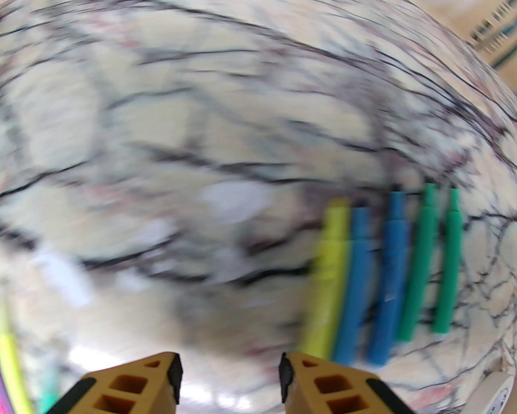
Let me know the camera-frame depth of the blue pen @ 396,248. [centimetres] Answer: 14.1
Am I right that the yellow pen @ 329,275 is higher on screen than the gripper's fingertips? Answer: yes
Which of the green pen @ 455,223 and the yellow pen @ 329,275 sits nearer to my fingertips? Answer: yellow pen
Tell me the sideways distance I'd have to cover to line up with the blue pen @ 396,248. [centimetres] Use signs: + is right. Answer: 9.7
